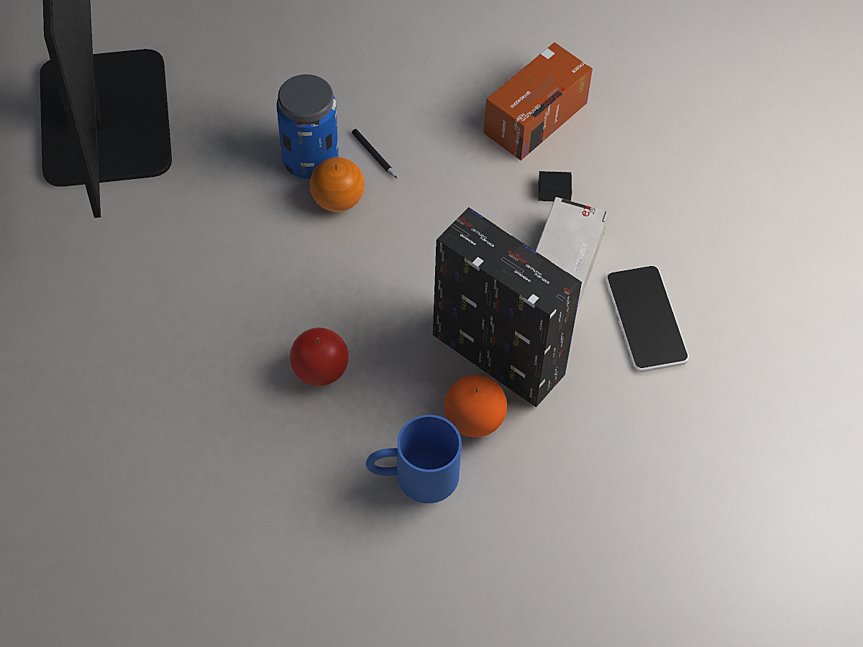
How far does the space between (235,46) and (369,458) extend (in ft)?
2.322

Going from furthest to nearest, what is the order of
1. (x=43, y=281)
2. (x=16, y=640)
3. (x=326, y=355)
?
(x=43, y=281) > (x=326, y=355) > (x=16, y=640)

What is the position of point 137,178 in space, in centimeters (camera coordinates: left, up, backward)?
(39.0, 19.2, -210.5)

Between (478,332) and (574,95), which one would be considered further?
(574,95)

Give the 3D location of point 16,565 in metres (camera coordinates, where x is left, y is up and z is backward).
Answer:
(0.473, -0.276, -1.816)

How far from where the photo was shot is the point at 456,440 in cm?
183.7

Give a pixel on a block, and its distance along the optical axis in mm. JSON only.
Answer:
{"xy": [554, 185], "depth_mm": 2087}

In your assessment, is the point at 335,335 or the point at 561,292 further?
the point at 335,335

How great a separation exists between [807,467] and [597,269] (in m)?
0.367

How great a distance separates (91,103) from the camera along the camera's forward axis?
6.424ft

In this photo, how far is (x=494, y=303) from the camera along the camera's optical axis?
1.824 meters

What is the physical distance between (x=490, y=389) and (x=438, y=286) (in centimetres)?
13.7

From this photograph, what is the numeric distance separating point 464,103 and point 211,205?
37.9 cm

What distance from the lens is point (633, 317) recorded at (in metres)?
1.998

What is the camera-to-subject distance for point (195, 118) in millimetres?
2163

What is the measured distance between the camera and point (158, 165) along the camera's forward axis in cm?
210.7

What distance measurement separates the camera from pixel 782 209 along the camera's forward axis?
210.1 cm

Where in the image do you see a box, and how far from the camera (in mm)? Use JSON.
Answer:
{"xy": [537, 101], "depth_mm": 2096}

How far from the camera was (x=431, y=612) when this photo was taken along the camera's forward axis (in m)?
1.796
